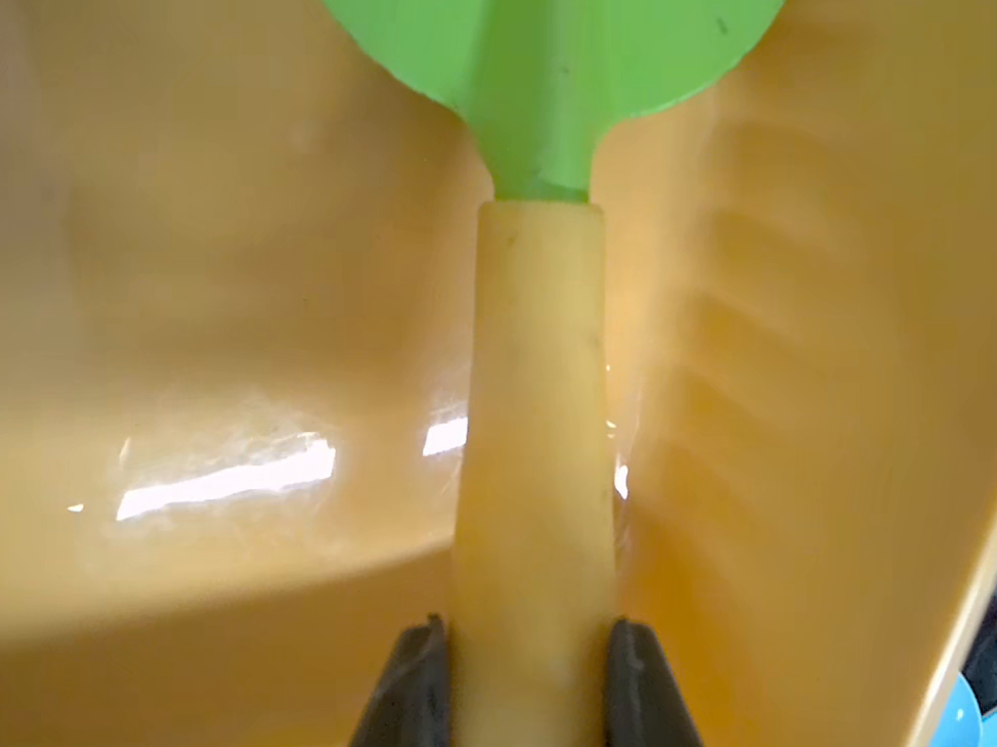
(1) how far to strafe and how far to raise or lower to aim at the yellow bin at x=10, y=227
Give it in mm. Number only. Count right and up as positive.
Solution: (-69, +52)
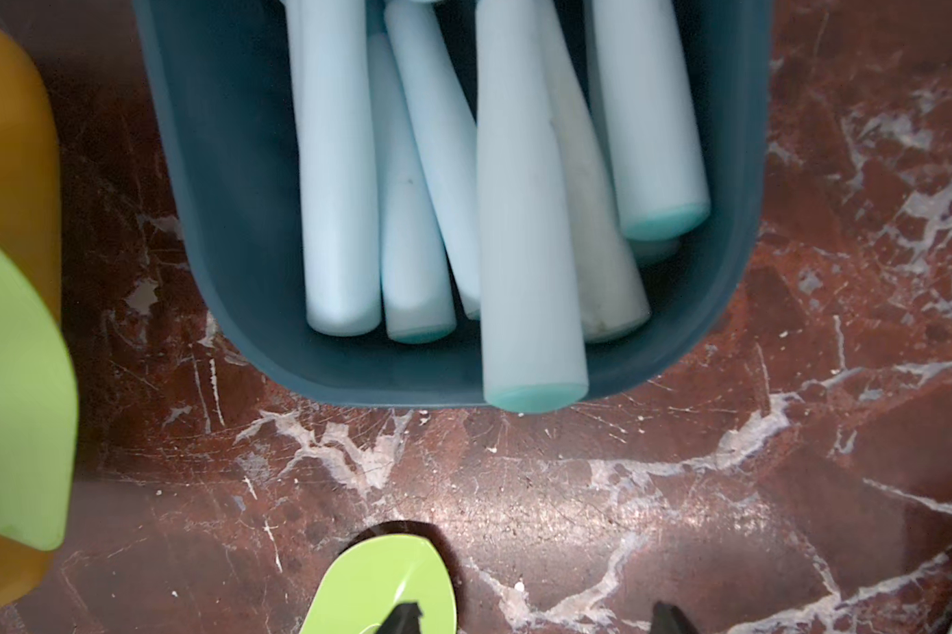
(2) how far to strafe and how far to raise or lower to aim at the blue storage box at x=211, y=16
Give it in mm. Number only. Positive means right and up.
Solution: (-107, +114)
